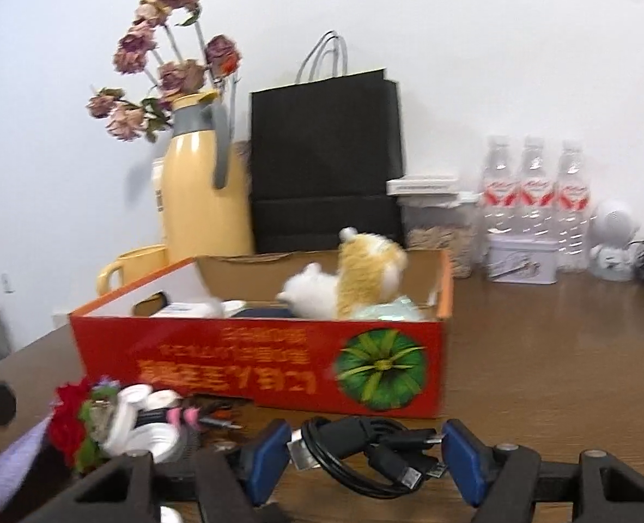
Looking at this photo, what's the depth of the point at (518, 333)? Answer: Approximately 0.368 m.
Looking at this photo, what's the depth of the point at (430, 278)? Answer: Approximately 0.447 m.
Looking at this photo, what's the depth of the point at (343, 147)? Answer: Approximately 0.627 m.
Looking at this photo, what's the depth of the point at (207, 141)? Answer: Approximately 0.575 m.
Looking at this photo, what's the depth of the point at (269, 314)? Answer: Approximately 0.397 m.
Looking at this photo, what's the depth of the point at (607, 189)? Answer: Approximately 0.575 m.
